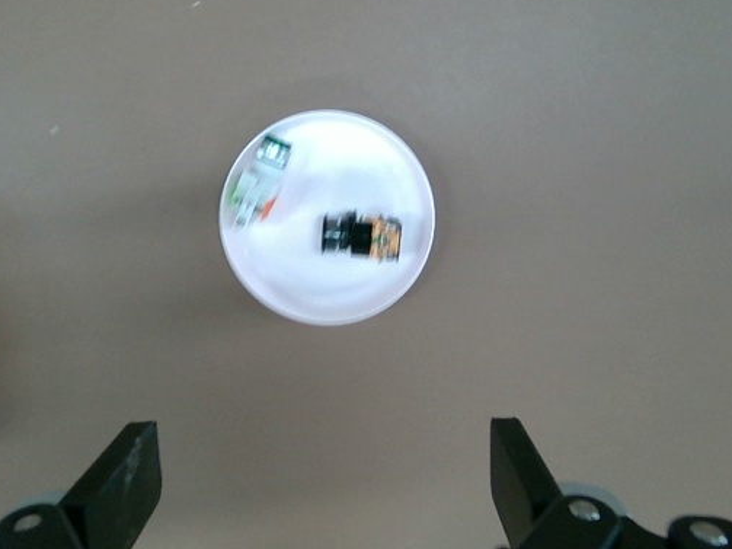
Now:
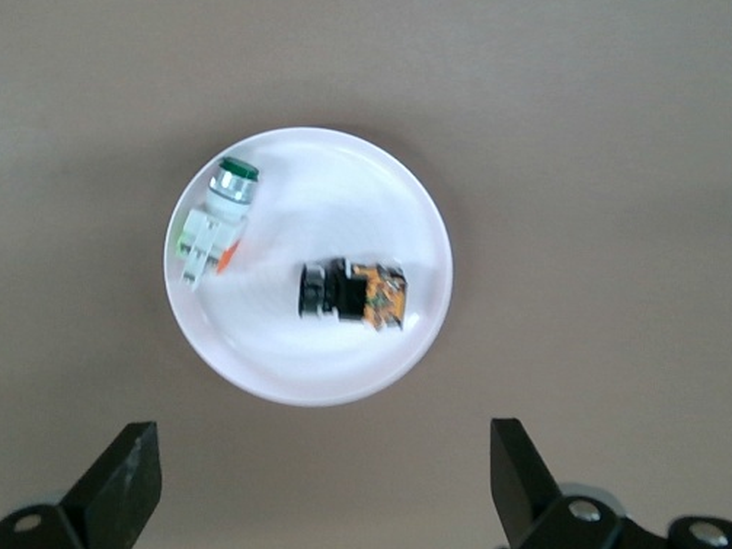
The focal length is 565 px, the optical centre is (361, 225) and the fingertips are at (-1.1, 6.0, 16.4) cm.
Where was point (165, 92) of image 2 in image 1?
[221, 88]
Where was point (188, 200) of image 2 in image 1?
[239, 166]
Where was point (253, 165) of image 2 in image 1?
[288, 140]
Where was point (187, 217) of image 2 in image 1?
[239, 178]
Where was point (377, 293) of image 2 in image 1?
[379, 234]
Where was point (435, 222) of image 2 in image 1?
[423, 183]
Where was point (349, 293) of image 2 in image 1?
[359, 233]
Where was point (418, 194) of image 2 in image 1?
[410, 162]
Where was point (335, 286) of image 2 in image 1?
[348, 228]
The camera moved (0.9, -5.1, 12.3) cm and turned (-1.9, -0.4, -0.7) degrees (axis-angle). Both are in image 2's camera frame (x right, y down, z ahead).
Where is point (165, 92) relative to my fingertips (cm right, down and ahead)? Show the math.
Match in image 1: (221, 88)
Lens distortion: small
Corrected for the turn = (221, 88) rotated by (1.9, 0.4, 0.7) degrees = (226, 67)
Parallax in x = 226 − 165 = 61 px
Pixels from centre = 226 − 361 = -135 px
Depth = (focal length × move right − pixels from centre × move ahead) ÷ parallax = (565 × 0.9 − (-135) × 12.3) ÷ 61 = (508.5 − (-1660.5)) ÷ 61 = 2169 ÷ 61 = 35.6 cm
Right of the camera = (x − centre x) × depth ÷ focal length = (165 − 361) × 35.6 ÷ 565 = -12.3 cm
Down from the camera = (y − centre y) × depth ÷ focal length = (92 − 225) × 35.6 ÷ 565 = -8.4 cm
Offset = (right, down, depth) − fingertips = (-12.3, -8.4, 35.6) − (-1.1, 6.0, 16.4) = (-11.2, -14.4, 19.2) cm
Between the fingers? no
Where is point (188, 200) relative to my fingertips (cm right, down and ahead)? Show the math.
Match in image 1: (239, 166)
Lens distortion: small
Corrected for the turn = (239, 166) rotated by (1.9, 0.4, 0.7) degrees = (243, 146)
Parallax in x = 243 − 188 = 55 px
Pixels from centre = 243 − 361 = -118 px
Depth = (focal length × move right − pixels from centre × move ahead) ÷ parallax = (565 × 0.9 − (-118) × 12.3) ÷ 55 = (508.5 − (-1451.4)) ÷ 55 = 1959.9 ÷ 55 = 35.6 cm
Right of the camera = (x − centre x) × depth ÷ focal length = (188 − 361) × 35.6 ÷ 565 = -10.9 cm
Down from the camera = (y − centre y) × depth ÷ focal length = (200 − 225) × 35.6 ÷ 565 = -1.6 cm
Offset = (right, down, depth) − fingertips = (-10.9, -1.6, 35.6) − (-1.1, 6.0, 16.4) = (-9.8, -7.6, 19.2) cm
Between the fingers? no
